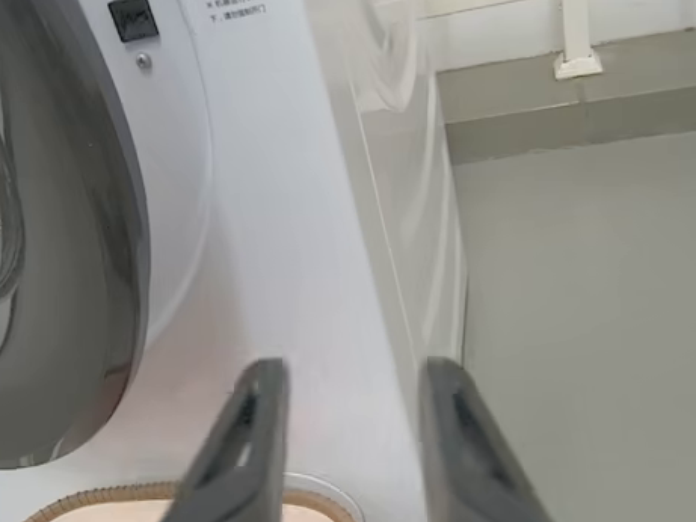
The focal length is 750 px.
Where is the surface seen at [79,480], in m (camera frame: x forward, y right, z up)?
(0.630, -0.237, -0.193)

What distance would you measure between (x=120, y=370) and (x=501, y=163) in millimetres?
985

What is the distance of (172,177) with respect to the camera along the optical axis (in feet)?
1.528

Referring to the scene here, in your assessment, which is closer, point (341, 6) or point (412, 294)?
point (341, 6)

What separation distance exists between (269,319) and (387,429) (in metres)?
0.124

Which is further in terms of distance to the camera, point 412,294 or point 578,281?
point 578,281

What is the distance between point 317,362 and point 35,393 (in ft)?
0.635

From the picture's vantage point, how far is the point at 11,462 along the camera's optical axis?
522 mm

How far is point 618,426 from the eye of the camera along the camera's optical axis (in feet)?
2.416

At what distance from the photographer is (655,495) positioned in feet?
2.147

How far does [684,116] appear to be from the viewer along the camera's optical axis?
1.226m

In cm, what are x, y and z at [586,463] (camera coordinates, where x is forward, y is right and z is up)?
(70.4, 22.8, -19.6)

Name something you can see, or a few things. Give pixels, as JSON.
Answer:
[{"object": "panel", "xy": [150, 216]}]

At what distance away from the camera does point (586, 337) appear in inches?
34.05

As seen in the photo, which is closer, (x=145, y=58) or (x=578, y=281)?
(x=145, y=58)

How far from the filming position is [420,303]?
0.624 meters

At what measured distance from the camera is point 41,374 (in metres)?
0.483

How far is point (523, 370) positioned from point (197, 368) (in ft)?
1.447
